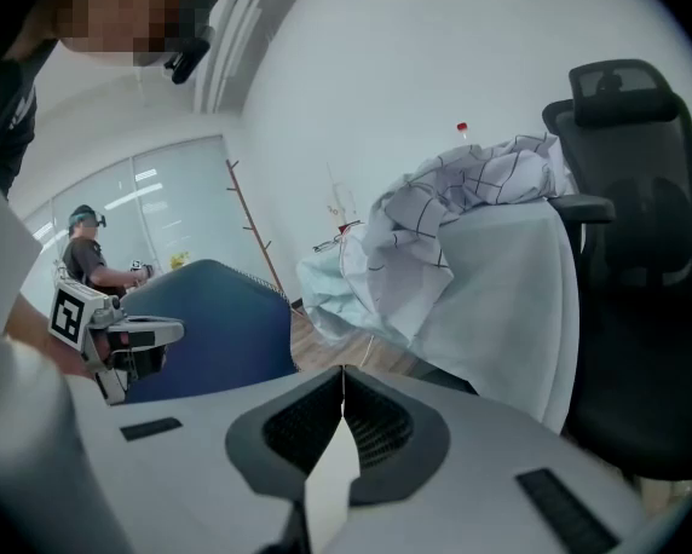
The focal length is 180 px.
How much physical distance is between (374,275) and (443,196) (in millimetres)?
173

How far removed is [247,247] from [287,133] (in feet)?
3.94

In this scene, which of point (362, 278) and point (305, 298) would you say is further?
point (305, 298)

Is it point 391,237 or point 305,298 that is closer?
point 391,237

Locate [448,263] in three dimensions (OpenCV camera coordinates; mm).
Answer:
(128, -17, 212)

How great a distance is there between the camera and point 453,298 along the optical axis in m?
0.23

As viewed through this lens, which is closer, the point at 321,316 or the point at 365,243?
the point at 365,243

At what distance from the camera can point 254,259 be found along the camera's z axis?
74.25 inches

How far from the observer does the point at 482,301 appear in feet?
0.69

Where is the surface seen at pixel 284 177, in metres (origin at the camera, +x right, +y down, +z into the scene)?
(-0.535, -0.876, 1.441)

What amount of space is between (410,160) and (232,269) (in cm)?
81.7

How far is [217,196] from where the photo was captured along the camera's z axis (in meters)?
1.59

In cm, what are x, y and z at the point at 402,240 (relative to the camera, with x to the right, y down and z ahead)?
(7.3, -4.8, 23.0)

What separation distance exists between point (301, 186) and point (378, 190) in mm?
724

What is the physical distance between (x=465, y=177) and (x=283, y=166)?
1.56m

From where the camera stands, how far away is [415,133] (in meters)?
0.63

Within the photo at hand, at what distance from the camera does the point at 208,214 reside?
5.104ft

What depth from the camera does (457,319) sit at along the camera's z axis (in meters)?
0.24

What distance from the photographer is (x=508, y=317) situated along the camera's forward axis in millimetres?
193

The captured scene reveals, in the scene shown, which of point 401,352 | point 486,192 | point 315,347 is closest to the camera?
point 486,192

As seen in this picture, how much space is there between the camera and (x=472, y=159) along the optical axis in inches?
9.60

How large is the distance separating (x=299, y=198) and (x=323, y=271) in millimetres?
1187

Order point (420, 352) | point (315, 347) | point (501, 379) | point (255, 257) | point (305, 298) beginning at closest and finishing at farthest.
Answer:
point (501, 379) < point (420, 352) < point (305, 298) < point (315, 347) < point (255, 257)
